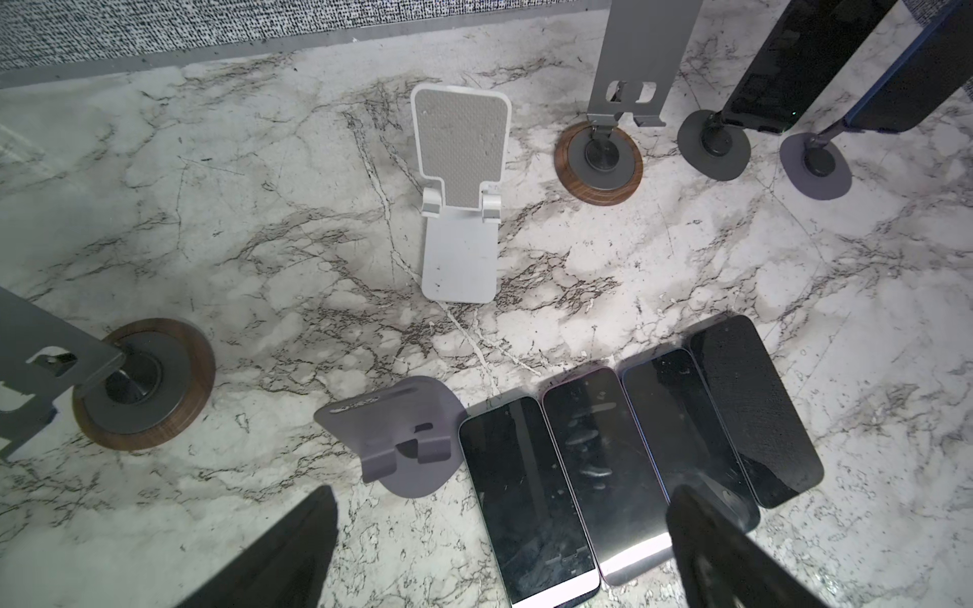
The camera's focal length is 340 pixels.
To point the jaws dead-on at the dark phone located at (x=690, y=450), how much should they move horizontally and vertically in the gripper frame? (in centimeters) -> 16 cm right, 14 cm down
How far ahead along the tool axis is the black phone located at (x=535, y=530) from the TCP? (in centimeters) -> around 10 cm
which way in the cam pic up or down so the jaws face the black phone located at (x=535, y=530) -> down
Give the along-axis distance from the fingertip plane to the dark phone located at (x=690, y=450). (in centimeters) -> around 14 cm
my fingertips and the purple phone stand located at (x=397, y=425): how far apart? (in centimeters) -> around 13 cm
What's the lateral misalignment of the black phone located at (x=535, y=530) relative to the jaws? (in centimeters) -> 3 cm right
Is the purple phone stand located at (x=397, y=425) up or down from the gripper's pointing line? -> down
